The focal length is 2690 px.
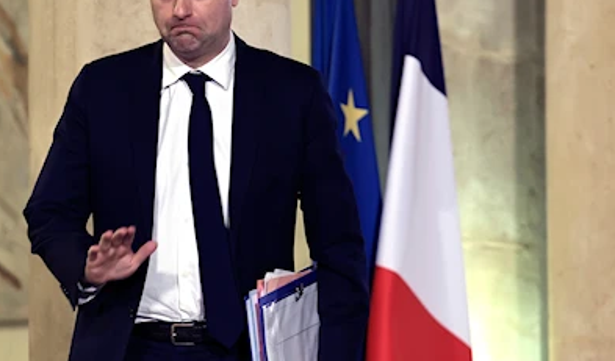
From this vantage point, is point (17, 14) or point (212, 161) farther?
point (17, 14)

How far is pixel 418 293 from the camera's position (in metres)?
8.94

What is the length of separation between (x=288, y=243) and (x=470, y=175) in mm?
5220

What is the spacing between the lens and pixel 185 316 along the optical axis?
5.59 m

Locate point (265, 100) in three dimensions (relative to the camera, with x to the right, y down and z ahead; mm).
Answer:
(-92, -175, 5892)

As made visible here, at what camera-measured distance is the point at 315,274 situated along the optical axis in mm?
5781

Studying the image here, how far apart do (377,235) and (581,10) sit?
1.11 metres

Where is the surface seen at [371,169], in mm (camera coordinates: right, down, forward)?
(224, -38, 9396)

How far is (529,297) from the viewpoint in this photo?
10905mm

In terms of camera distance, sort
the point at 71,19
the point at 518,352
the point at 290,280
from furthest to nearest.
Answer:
the point at 518,352
the point at 71,19
the point at 290,280

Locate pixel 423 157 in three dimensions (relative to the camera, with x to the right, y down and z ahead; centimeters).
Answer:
(39, -8, 906)

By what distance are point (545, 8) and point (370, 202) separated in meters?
1.61

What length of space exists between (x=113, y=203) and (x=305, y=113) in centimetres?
51

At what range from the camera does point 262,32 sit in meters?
8.48

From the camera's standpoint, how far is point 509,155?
11133 mm

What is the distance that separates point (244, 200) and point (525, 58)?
560cm

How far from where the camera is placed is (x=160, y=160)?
5839 millimetres

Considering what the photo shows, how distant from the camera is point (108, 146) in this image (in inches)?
227

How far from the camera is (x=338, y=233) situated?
19.1ft

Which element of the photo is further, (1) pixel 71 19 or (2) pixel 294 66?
(1) pixel 71 19

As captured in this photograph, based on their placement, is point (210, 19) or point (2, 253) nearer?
point (210, 19)

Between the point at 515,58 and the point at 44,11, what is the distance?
310 centimetres

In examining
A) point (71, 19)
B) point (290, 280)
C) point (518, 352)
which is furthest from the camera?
point (518, 352)
